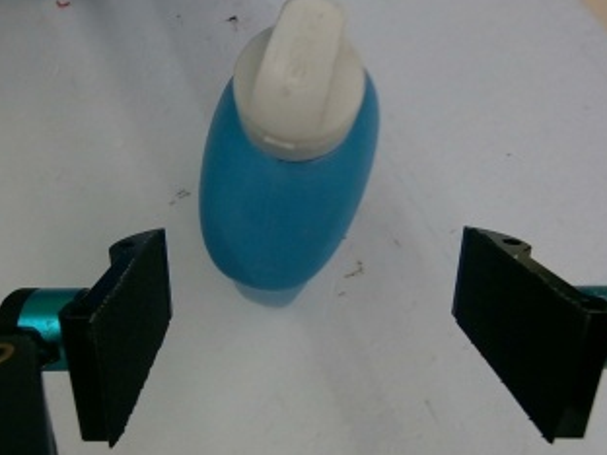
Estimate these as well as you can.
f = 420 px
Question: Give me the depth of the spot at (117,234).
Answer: about 28.0 cm

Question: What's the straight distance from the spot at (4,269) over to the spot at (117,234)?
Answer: about 8.0 cm

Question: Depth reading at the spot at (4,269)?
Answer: about 27.0 cm

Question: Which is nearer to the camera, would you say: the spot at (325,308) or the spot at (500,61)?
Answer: the spot at (325,308)

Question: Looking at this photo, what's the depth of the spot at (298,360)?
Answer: about 27.1 cm

